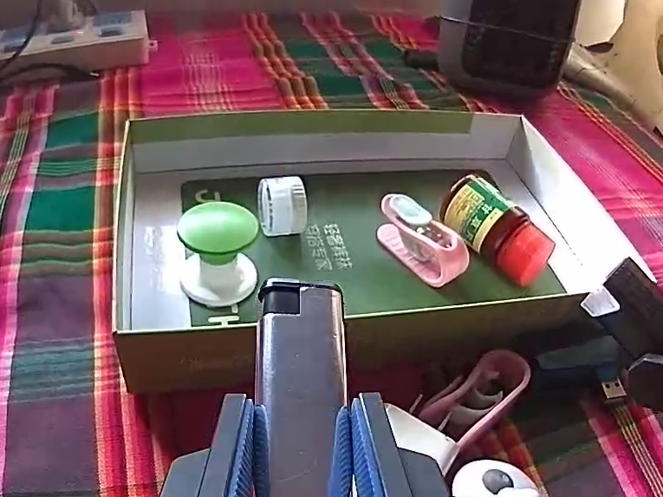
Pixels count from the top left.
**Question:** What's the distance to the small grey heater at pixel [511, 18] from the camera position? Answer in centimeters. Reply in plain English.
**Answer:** Somewhere near 36.8 cm.

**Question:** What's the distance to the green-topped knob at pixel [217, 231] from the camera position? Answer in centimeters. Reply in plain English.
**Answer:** Somewhere near 21.1 cm.

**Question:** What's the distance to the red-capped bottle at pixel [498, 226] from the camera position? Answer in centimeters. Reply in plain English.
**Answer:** Somewhere near 24.1 cm.

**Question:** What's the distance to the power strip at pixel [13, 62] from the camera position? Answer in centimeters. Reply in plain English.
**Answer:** Somewhere near 35.7 cm.

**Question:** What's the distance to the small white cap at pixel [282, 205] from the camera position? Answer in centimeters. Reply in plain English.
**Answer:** Somewhere near 24.1 cm.

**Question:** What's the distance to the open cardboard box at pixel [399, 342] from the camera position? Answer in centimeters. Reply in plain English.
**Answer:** Somewhere near 19.9 cm.

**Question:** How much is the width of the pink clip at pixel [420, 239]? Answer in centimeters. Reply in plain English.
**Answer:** I'd say 2.6 cm.

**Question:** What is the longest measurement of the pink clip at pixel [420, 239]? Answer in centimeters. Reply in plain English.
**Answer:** Around 5.1 cm, longest side.

